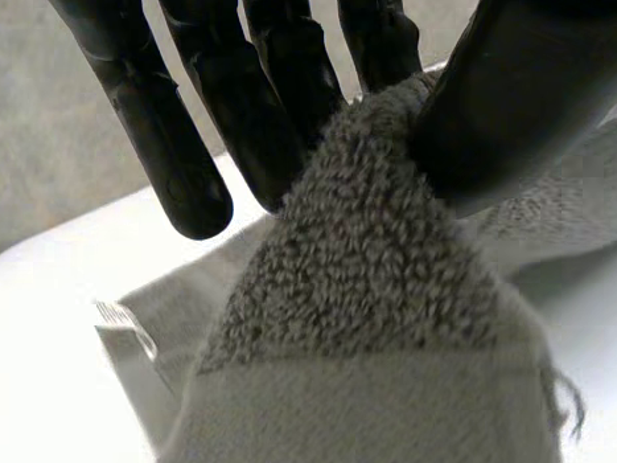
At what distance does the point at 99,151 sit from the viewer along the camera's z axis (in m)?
0.660

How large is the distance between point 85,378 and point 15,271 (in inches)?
11.31

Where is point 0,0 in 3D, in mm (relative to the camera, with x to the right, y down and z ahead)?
(-328, -248, 577)

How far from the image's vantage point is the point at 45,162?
64.8 cm

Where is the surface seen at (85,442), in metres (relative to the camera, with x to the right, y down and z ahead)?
(-0.127, 0.120, 0.307)

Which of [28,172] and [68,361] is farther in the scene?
[28,172]

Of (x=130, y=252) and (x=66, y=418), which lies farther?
(x=130, y=252)

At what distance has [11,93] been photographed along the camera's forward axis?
611mm

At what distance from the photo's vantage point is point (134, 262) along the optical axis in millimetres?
494

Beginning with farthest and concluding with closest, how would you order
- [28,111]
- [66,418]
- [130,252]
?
1. [28,111]
2. [130,252]
3. [66,418]

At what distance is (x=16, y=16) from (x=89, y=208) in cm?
22.9

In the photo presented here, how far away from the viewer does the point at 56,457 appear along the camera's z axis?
306mm

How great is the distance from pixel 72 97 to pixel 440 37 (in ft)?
1.616

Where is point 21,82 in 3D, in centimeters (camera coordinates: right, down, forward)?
(-32.4, -16.9, 61.0)

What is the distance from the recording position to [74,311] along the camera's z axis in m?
0.451

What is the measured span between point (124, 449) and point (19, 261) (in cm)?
40.0

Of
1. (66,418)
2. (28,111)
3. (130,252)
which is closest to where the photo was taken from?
(66,418)

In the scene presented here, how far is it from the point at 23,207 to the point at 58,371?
1.153 feet

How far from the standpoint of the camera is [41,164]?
64.7 cm

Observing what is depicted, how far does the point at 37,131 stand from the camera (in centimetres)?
63.2

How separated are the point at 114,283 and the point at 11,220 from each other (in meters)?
0.276

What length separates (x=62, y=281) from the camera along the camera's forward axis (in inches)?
20.37
